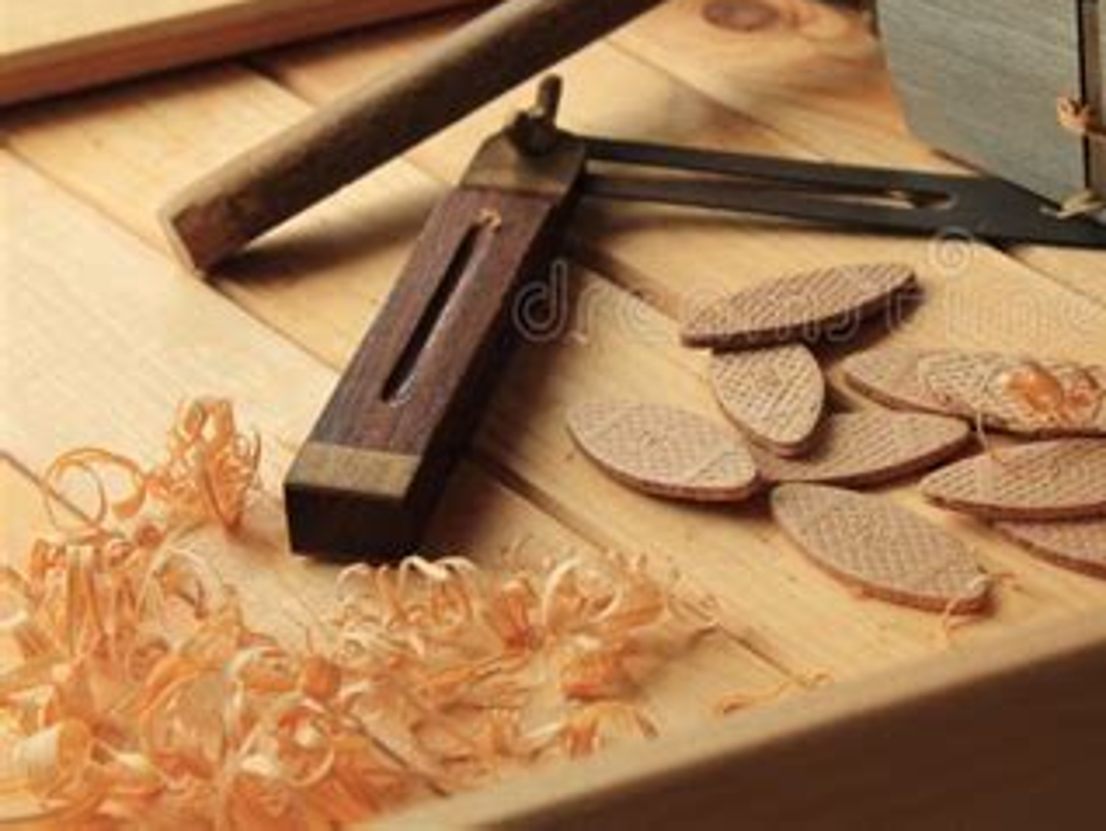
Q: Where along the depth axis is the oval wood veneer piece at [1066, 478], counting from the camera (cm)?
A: 93.4 cm
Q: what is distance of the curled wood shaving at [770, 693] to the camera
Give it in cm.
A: 89.1 cm
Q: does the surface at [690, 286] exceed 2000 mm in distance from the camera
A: no
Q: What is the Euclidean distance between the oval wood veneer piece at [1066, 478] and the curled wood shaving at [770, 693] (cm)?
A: 8.2 cm
